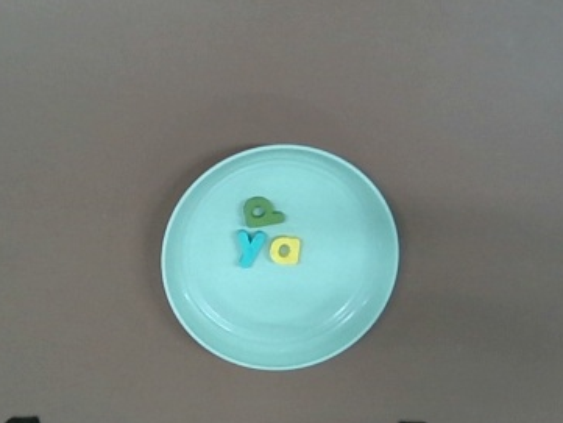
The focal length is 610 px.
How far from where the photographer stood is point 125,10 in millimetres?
466

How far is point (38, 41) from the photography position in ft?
1.526

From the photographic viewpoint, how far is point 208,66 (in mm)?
483

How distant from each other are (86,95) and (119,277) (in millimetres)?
155

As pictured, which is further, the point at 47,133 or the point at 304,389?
the point at 304,389

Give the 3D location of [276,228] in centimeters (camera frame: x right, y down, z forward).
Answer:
(-0.4, 1.5, 51.6)

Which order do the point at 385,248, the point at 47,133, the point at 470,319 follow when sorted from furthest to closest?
the point at 470,319
the point at 385,248
the point at 47,133

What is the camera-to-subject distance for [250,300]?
0.531m

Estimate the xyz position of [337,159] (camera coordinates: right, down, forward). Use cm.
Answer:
(4.4, -4.1, 48.3)

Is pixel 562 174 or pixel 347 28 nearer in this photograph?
pixel 347 28

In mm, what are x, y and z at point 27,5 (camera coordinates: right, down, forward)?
(-196, -159, 458)

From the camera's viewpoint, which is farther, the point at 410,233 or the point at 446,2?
the point at 410,233

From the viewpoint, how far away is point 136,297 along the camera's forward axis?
20.66 inches

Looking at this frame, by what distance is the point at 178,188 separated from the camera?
505mm

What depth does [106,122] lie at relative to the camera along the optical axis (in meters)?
0.486

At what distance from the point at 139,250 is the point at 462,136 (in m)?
0.292

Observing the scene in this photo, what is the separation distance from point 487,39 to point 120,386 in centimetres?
43.8

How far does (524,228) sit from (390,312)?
14.1cm

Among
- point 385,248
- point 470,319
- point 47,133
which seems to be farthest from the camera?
point 470,319

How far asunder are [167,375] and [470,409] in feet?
0.958

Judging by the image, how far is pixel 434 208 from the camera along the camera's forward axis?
53.1 centimetres

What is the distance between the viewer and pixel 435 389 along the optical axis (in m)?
0.576

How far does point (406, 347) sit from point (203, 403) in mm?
195
